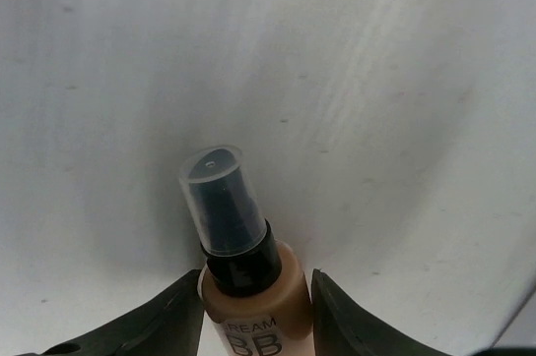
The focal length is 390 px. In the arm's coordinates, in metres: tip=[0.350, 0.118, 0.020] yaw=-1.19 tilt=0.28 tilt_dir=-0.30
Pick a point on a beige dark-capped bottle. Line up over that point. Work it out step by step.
Beige dark-capped bottle: pixel (254, 298)
Where the gripper would land: (257, 277)
Error right in the picture ≈ -0.004 m
Error up in the picture ≈ 0.015 m, after correcting for the viewing angle (in raw pixels, the point is below the landing spot)
Picture right, in the arm's axes = (cos(yaw), sin(yaw)) = (cos(-1.19), sin(-1.19)) = (0.372, -0.928)
Picture up, in the arm's axes = (-sin(yaw), cos(yaw)) = (0.928, 0.372)
Move = error right × picture right + error up × picture up = -0.004 × (0.372, -0.928) + 0.015 × (0.928, 0.372) = (0.012, 0.009) m
Goal = tip + move = (0.350, 0.118) + (0.012, 0.009) = (0.362, 0.127) m
Distance to move = √(0.012² + 0.009²) = 0.015 m
Already lined up (within 0.02 m)? 0.015 < 0.02, so yes
